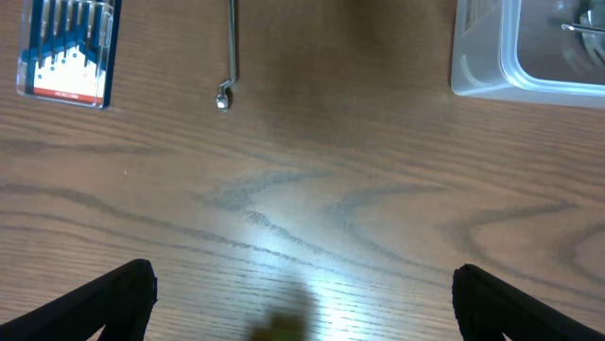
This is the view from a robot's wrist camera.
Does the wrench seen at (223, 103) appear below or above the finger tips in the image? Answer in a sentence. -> In the image, the wrench seen at (223, 103) is above the finger tips.
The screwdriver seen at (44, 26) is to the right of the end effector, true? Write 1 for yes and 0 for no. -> 0
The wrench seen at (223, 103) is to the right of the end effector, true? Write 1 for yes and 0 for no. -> 0
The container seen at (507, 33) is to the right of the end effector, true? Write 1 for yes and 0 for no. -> 1
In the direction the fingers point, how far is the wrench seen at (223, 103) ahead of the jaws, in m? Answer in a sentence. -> The gripper's remaining advance to be level with the wrench seen at (223, 103) is 0.190 m.
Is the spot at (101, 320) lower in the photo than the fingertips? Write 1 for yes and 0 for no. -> 1.
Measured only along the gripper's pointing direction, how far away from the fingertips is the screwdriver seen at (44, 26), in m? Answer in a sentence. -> Only counting the approach direction, the screwdriver seen at (44, 26) is forward of the fingertip plane by 0.218 m.
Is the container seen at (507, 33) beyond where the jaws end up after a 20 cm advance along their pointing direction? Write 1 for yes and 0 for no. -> 0
